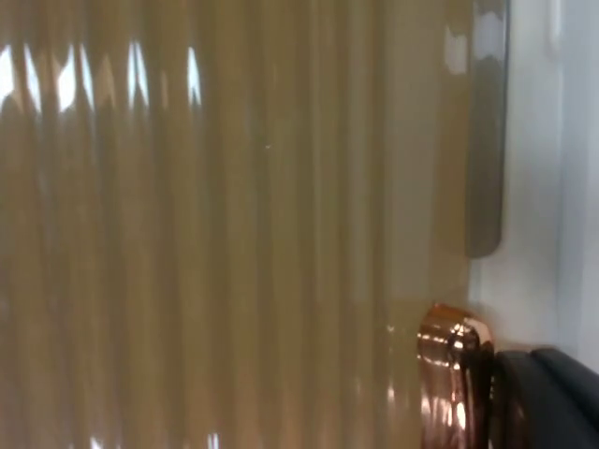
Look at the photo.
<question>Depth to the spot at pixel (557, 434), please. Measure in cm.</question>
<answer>8.4 cm or so.</answer>
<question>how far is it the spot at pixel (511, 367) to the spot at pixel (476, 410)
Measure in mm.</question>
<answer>About 17 mm apart.</answer>
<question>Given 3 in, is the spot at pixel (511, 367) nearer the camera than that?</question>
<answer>No</answer>
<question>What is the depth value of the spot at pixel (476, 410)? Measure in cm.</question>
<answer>About 12.0 cm from the camera.</answer>
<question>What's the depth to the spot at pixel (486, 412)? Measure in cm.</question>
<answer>Around 11.9 cm.</answer>
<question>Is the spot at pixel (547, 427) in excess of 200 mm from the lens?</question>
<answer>No</answer>
